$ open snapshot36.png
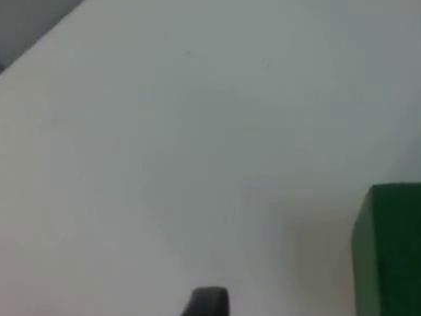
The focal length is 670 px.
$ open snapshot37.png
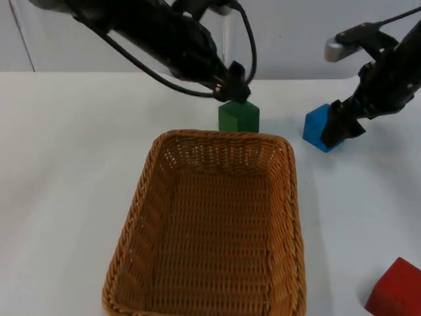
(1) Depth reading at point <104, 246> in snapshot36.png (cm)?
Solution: 22.9
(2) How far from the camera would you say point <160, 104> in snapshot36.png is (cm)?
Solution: 24.9
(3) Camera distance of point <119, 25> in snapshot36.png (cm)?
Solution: 26.5
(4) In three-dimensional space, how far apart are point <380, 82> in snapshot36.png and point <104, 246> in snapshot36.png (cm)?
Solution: 11.4
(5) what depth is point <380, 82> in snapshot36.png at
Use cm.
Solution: 24.3
